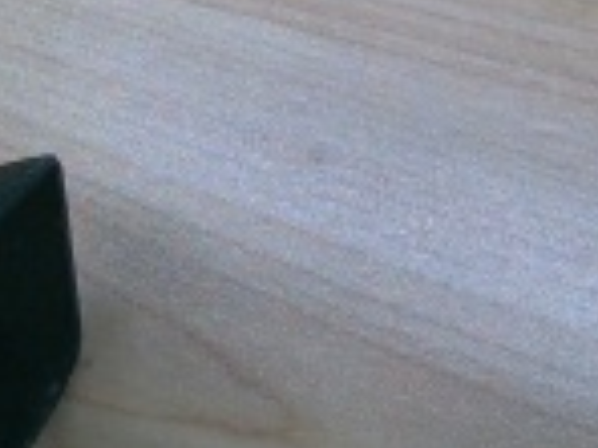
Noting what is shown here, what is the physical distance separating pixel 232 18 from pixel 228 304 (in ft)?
0.135

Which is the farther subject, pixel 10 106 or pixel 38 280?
pixel 10 106

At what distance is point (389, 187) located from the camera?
109 mm

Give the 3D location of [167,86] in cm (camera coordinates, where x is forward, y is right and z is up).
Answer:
(11.7, -1.7, 1.8)

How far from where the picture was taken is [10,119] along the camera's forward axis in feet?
0.382

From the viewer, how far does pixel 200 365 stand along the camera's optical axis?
4.00 inches

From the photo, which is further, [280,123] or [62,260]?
[280,123]

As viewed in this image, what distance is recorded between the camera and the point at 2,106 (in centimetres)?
11.7

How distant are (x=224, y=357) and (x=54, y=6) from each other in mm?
56

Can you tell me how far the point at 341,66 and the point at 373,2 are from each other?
0.038 ft

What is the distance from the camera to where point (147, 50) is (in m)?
0.119

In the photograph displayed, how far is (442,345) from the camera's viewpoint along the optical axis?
100 millimetres

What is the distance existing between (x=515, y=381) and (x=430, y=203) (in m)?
0.024

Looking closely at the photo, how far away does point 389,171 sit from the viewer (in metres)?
0.110

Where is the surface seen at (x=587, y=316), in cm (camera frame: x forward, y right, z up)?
(10.0, 3.4, -1.1)

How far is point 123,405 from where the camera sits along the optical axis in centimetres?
10.0

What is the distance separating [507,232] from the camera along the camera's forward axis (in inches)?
4.15

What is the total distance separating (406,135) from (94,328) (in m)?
0.045

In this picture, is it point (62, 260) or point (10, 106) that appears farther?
point (10, 106)

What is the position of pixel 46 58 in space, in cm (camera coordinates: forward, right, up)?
(12.0, -3.4, 2.2)

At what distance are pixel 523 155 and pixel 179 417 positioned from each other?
52mm
